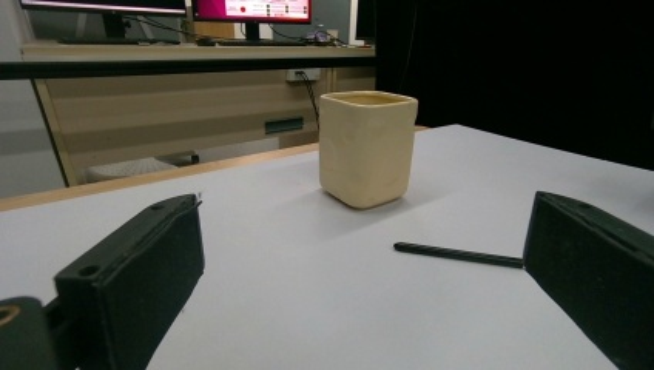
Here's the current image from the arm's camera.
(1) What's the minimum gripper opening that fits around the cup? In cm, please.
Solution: Somewhere near 9.7 cm.
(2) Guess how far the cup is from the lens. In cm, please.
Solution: Around 30.5 cm.
